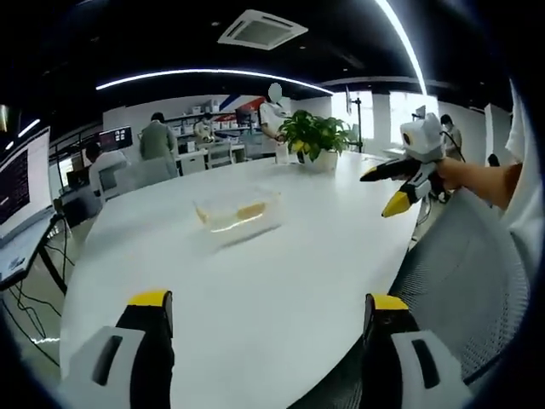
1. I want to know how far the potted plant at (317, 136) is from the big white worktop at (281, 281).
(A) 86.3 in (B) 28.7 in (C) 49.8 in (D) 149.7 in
(B) 28.7 in
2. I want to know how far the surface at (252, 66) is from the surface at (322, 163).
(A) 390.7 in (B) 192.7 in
(B) 192.7 in
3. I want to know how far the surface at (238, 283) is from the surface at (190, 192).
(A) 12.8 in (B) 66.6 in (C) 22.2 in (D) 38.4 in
(C) 22.2 in
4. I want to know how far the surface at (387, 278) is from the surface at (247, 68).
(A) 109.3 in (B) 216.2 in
(B) 216.2 in
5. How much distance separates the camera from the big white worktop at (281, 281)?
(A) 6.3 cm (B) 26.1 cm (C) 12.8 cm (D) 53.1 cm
(B) 26.1 cm
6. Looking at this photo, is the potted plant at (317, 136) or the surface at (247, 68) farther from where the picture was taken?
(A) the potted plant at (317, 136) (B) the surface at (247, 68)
(B) the surface at (247, 68)
